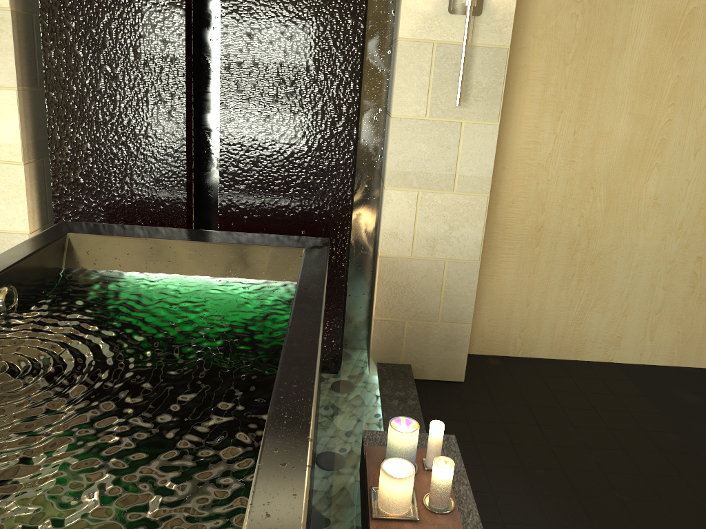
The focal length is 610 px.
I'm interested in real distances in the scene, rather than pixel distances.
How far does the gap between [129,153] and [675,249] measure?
2678 millimetres

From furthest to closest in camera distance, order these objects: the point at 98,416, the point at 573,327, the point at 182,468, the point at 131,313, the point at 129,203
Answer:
the point at 573,327, the point at 129,203, the point at 131,313, the point at 98,416, the point at 182,468

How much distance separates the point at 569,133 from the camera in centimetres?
294

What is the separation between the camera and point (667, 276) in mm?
3157

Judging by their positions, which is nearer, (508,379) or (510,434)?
(510,434)

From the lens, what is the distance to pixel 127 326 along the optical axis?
1798 millimetres

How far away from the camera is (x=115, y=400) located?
141 centimetres

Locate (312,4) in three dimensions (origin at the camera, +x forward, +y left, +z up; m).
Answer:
(2.47, 0.16, 1.01)

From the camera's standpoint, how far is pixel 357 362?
3049 millimetres

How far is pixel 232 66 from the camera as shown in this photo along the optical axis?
8.31 ft

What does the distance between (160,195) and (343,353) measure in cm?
120

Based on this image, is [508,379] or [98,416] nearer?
[98,416]

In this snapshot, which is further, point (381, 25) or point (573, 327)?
point (573, 327)

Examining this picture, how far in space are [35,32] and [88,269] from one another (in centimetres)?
117

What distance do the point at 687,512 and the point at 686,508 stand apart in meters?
0.02

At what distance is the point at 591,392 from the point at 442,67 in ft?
5.56

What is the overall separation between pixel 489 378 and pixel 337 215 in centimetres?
112

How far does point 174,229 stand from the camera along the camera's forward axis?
95.8 inches

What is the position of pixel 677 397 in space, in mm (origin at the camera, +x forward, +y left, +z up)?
(2971, -1577, -690)

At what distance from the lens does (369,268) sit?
3.10 meters

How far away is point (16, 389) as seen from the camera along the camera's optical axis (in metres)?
1.44

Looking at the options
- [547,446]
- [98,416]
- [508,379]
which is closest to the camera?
[98,416]

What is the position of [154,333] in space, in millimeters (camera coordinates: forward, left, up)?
(1762, 573, -227)
